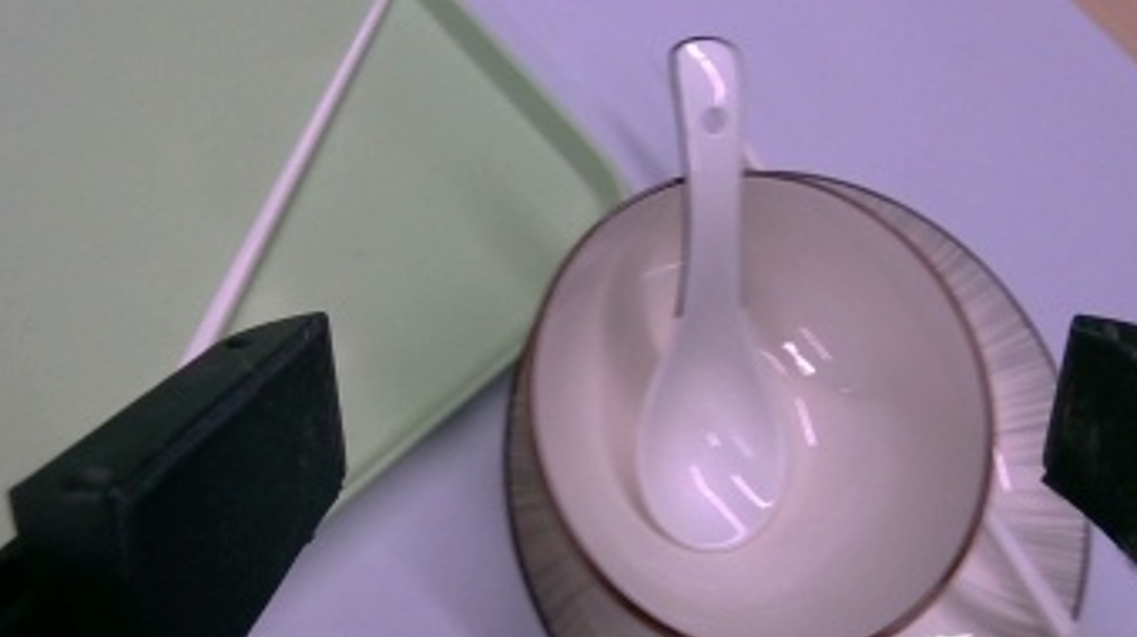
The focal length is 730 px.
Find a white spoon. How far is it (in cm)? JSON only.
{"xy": [712, 450], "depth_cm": 20.4}
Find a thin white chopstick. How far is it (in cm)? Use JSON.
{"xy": [283, 192], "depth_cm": 23.2}
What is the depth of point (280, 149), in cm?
23.7
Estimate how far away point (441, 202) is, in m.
0.242
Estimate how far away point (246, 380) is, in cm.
7.2
